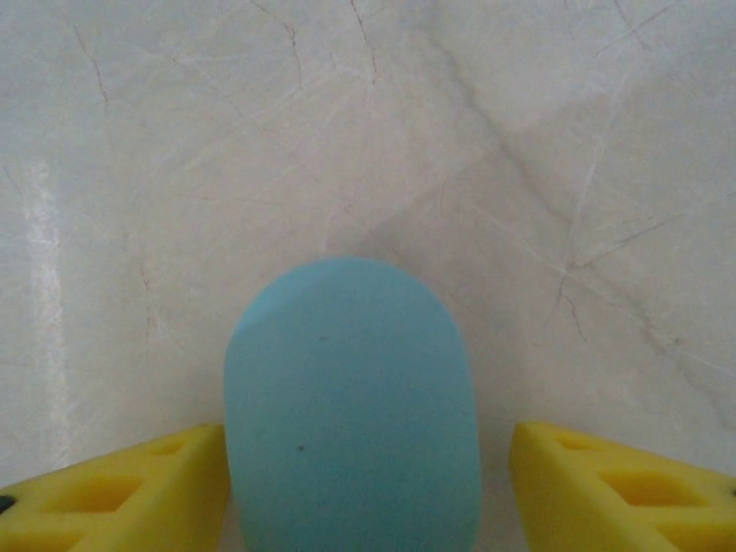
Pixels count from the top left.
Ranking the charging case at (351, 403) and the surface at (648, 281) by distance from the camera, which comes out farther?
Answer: surface at (648, 281)
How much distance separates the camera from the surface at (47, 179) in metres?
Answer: 0.094
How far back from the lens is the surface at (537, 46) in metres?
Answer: 0.097
